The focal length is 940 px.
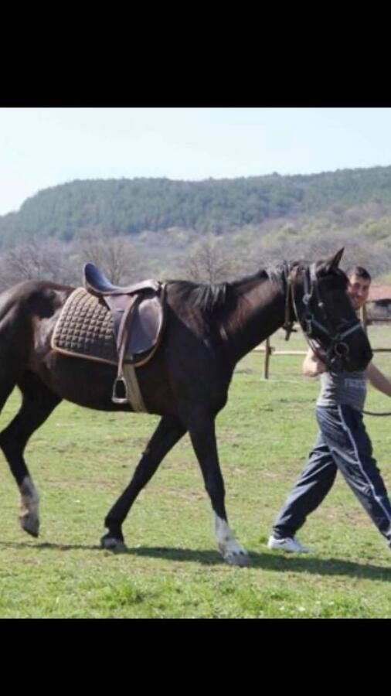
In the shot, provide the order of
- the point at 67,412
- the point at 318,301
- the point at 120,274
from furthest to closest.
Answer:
the point at 120,274, the point at 67,412, the point at 318,301

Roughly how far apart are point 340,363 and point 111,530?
203 centimetres

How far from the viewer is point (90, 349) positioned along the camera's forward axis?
21.9 ft

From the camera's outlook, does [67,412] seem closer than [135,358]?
No

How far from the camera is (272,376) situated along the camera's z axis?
22.8 metres

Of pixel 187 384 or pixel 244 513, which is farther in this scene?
pixel 244 513

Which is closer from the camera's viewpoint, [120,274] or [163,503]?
[163,503]

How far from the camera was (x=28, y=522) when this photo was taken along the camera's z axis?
698 centimetres

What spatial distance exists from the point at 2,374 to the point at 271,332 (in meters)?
2.05

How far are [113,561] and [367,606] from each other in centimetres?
195

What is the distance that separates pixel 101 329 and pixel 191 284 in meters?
0.73

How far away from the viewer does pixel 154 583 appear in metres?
5.46

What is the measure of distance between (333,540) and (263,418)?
8175 mm

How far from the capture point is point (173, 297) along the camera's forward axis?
6.64 meters

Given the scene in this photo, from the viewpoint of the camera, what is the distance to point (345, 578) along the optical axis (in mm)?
5973

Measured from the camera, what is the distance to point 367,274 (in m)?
6.61

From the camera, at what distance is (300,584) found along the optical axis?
18.9ft

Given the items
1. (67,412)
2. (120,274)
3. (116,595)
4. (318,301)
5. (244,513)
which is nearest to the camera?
(116,595)

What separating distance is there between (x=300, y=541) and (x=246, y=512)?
4.46 feet

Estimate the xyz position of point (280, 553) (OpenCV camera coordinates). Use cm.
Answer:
(60, 145, 667)

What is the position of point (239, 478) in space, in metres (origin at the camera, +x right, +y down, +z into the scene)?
(0.50, 1.45, 10.52)

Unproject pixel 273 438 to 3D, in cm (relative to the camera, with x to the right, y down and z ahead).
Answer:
(112, 130, 1349)

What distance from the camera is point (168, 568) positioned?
609 cm
